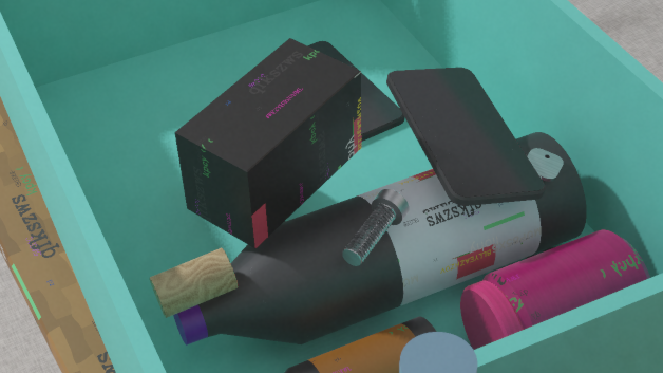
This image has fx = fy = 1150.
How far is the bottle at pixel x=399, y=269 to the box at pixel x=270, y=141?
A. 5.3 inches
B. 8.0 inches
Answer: A
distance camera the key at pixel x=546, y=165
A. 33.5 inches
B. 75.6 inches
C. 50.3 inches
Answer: A
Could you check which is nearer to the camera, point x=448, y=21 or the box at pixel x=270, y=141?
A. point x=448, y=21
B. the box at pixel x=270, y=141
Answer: B
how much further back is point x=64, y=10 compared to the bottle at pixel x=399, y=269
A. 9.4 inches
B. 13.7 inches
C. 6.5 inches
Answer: A
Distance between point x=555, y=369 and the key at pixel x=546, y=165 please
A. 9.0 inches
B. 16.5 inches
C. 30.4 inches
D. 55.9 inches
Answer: A
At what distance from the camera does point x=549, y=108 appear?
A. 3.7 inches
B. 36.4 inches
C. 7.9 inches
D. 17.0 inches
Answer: B
